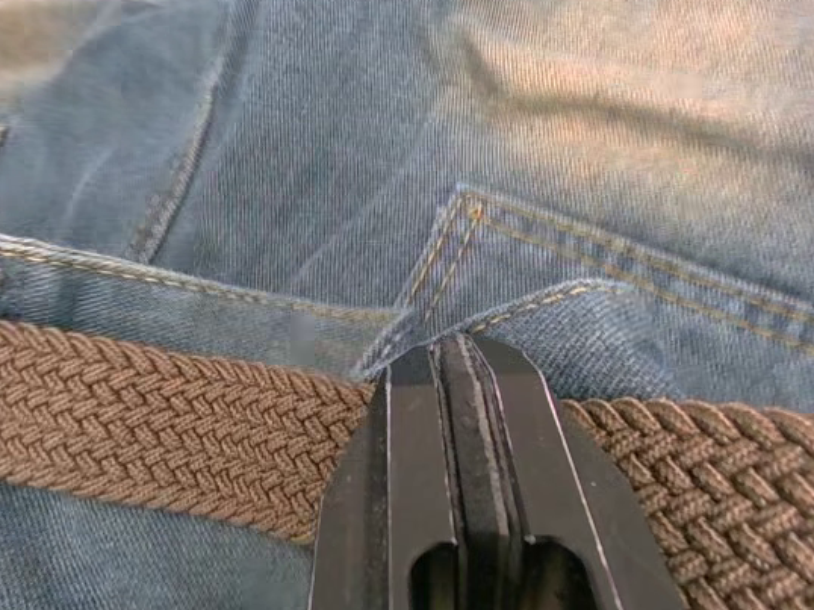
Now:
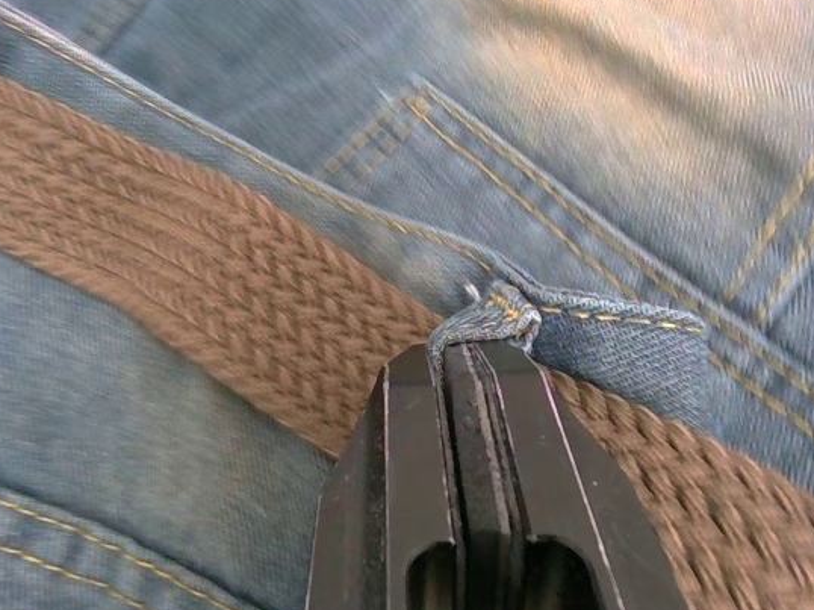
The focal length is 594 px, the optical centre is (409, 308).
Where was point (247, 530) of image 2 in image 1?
hidden
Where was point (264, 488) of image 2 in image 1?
hidden
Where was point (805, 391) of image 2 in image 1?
out of view
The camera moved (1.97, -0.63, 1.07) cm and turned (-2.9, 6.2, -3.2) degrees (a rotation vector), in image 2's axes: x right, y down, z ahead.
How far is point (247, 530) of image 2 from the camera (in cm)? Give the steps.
In image 1: hidden, so can't triangulate
Depth ~ 9.6 cm
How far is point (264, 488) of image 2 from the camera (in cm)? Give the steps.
In image 1: hidden, so can't triangulate
Depth ~ 9.9 cm
